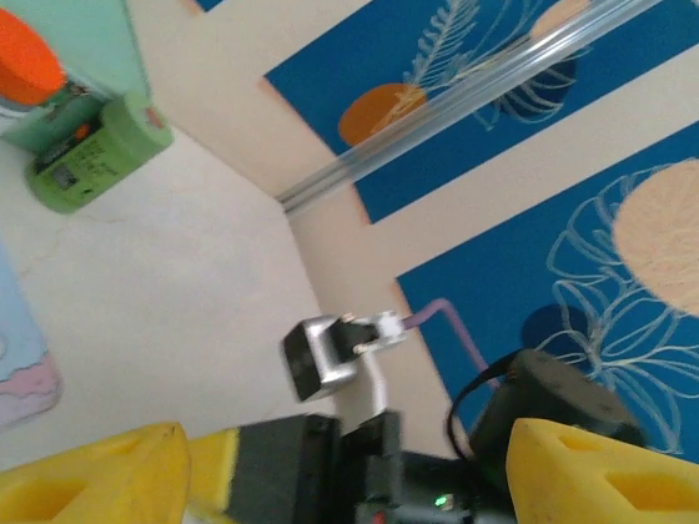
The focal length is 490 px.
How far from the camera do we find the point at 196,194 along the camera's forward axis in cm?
62.1

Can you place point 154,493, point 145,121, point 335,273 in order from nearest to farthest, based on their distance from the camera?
1. point 154,493
2. point 145,121
3. point 335,273

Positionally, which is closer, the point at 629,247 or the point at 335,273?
the point at 629,247

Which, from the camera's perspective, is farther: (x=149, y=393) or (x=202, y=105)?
(x=202, y=105)

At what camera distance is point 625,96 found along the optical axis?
2.556 ft

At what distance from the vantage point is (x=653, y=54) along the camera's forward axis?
0.780 m

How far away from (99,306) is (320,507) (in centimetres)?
25.2

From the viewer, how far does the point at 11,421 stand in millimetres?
199

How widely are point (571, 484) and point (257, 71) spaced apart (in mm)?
704

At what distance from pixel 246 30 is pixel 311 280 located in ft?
1.433

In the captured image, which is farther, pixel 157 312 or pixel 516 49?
pixel 516 49

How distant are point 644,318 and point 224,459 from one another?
2.193 feet

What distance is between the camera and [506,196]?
81.1cm

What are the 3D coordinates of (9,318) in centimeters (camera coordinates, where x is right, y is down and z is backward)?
(-15.6, 2.6, -22.0)

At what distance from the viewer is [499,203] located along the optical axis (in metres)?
0.812

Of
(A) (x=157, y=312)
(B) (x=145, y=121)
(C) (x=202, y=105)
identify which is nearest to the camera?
(B) (x=145, y=121)

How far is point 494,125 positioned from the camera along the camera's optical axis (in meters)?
0.850

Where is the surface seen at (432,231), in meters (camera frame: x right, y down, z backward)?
(0.142, -0.052, -0.843)

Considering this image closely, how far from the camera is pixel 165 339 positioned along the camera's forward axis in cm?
42.9

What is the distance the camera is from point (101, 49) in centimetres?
38.9

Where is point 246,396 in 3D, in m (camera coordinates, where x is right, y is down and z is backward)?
(-0.105, 0.137, -0.500)

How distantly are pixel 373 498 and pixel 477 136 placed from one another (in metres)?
0.756

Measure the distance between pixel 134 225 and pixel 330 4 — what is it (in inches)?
15.35
